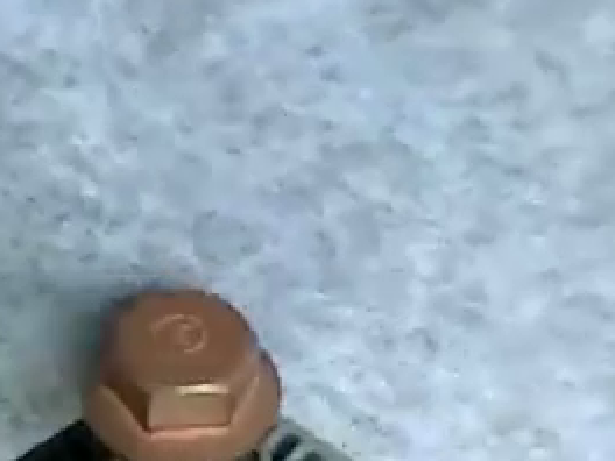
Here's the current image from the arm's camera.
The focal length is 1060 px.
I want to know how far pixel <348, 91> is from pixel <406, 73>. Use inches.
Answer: 0.2 in
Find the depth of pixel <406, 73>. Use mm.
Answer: 94 mm
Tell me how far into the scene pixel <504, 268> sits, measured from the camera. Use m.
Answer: 0.107 m
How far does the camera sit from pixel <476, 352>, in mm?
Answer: 114 mm
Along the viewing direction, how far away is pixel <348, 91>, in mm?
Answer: 95 mm
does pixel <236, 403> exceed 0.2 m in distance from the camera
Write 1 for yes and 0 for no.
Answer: 0
